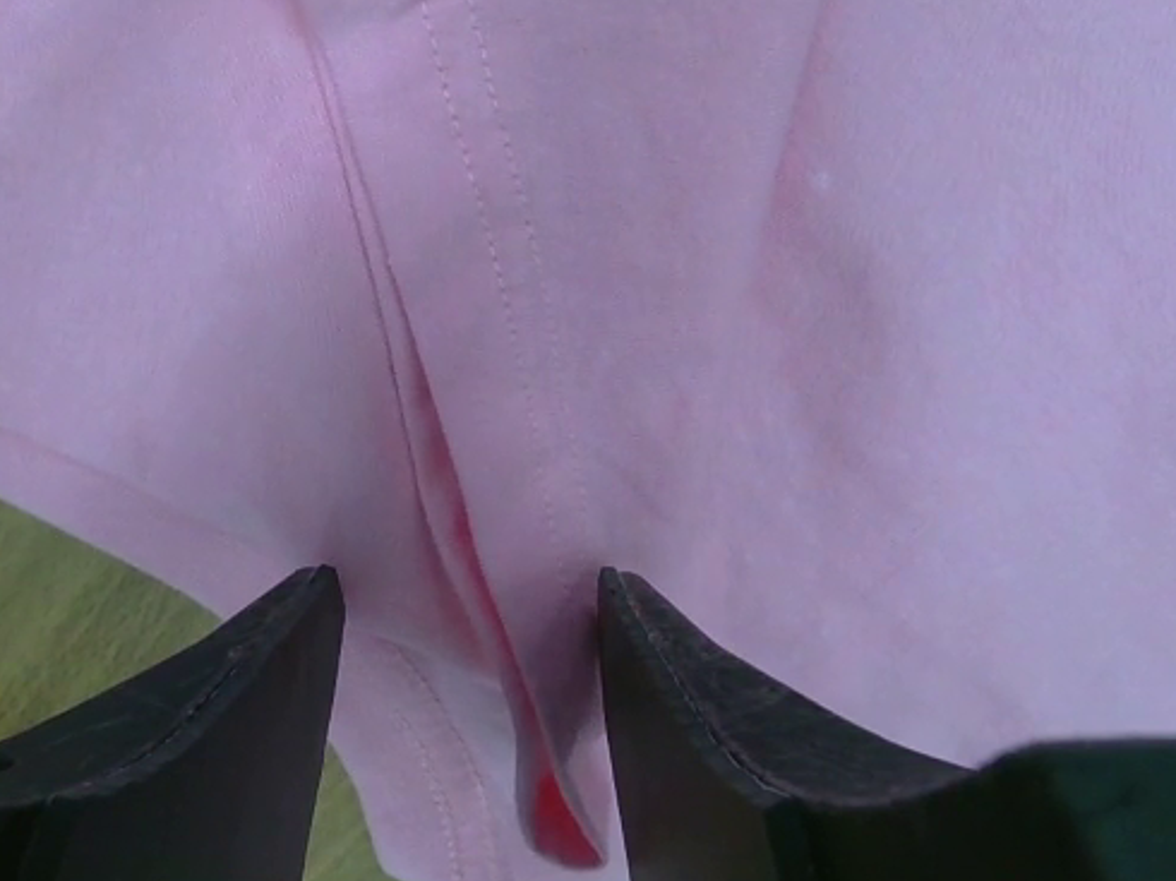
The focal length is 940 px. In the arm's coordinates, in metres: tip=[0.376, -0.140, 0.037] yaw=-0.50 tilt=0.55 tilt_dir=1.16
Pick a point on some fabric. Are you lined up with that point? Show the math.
Fabric: pixel (781, 255)
Where the gripper would land: (473, 553)
Error right in the picture ≈ 0.049 m
Error up in the picture ≈ 0.050 m
Picture right, in the arm's axes = (cos(yaw), sin(yaw)) = (cos(-0.50), sin(-0.50)) = (0.878, -0.479)
Picture up, in the arm's axes = (-sin(yaw), cos(yaw)) = (0.479, 0.878)
Move = error right * picture right + error up * picture up = 0.049 * (0.878, -0.479) + 0.050 * (0.479, 0.878) = (0.067, 0.020) m
New position = tip + move = (0.376, -0.140) + (0.067, 0.020) = (0.443, -0.120) m
Distance to move = sqrt(0.067^2 + 0.020^2) = 0.070 m
Lined up (within 0.02 m)? 0.070 >= 0.02, so no
